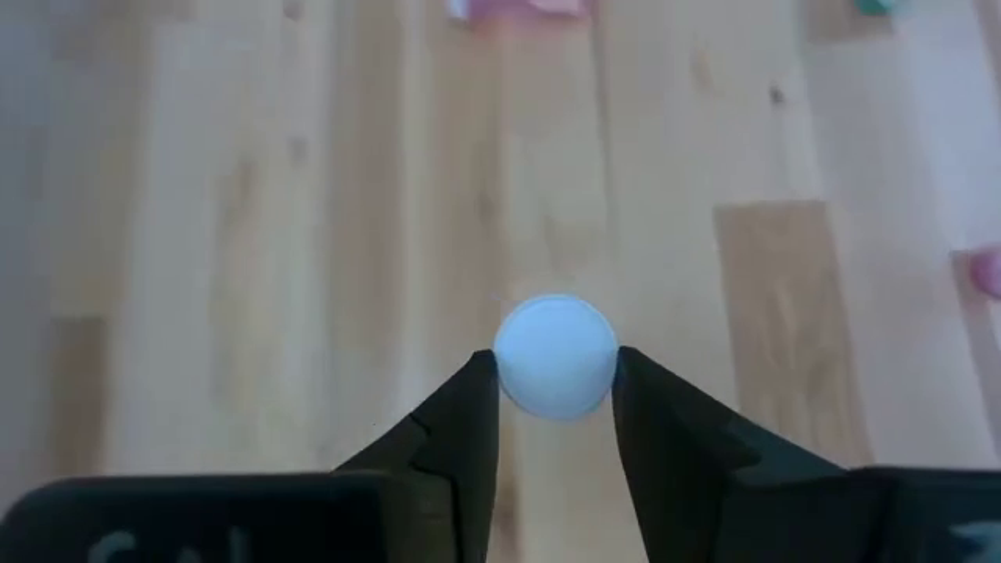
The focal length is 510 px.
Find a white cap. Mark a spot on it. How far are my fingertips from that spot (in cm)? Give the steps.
Where the fingertips would meet: pixel (552, 375), depth ≈ 11.0 cm
White cap: pixel (554, 343), depth ≈ 10.5 cm
Ahead = object depth − fingertip depth = 10.5 − 11.0 = -0.5 cm
Right of the fingertips ≈ 0.0 cm
Down from the fingertips ≈ -0.7 cm
Straight-line distance = √(ahead² + right² + down²) = √((-0.5)² + 0.0² + (-0.7)²) = 0.9 cm
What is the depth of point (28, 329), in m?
0.23
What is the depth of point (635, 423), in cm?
8.8
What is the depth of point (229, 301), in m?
0.22
